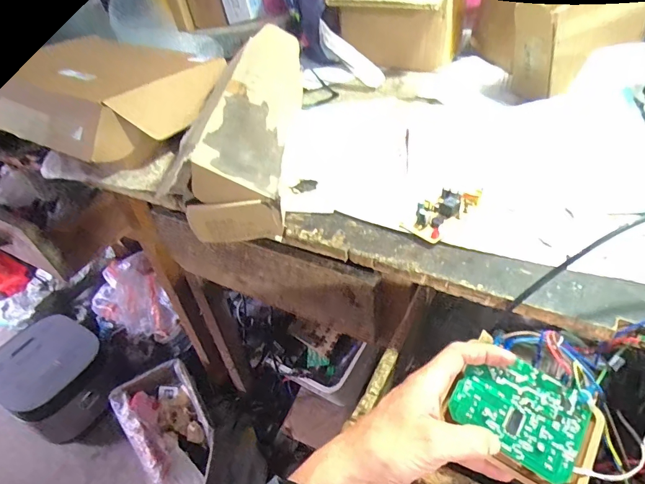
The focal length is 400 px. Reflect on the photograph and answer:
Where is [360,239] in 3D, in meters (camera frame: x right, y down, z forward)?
(0.042, -0.003, 0.444)

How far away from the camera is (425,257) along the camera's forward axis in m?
0.413

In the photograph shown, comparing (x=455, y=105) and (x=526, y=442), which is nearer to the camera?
(x=526, y=442)

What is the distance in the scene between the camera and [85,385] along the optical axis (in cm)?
108.9

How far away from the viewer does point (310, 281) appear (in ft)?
1.822

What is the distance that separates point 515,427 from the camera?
31.7cm

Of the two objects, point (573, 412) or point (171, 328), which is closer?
point (573, 412)

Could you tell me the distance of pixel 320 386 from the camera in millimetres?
885

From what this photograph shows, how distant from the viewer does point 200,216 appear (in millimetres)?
430

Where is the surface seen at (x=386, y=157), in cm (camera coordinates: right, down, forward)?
(9.0, -11.9, 56.0)

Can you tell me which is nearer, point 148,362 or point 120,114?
point 120,114

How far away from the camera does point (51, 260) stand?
753 mm

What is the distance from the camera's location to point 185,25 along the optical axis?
38.08 inches

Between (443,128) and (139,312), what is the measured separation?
3.238 ft

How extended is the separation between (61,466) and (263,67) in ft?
3.938

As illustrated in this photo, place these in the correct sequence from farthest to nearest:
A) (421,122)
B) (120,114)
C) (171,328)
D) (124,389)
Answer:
(171,328)
(124,389)
(421,122)
(120,114)

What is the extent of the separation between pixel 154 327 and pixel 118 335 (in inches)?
6.21

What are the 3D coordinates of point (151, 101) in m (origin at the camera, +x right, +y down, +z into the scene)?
(-0.261, -0.214, 0.607)

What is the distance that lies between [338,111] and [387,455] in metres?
0.533

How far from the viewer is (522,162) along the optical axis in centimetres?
52.2

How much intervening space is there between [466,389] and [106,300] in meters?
1.184

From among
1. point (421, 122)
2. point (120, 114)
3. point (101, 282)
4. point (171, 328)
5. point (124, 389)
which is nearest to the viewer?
point (120, 114)

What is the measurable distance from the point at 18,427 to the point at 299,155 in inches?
46.18
